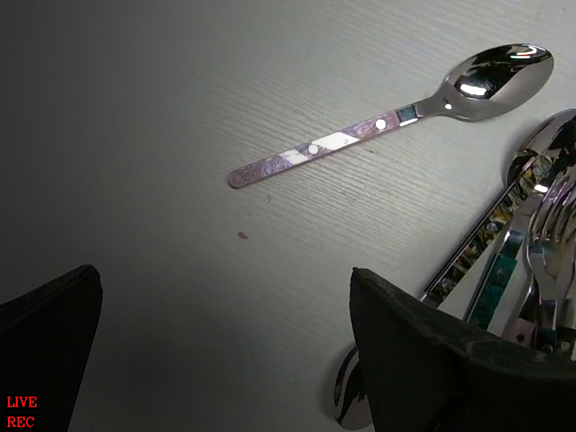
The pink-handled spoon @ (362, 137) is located 7 in from the end effector's fingertips.
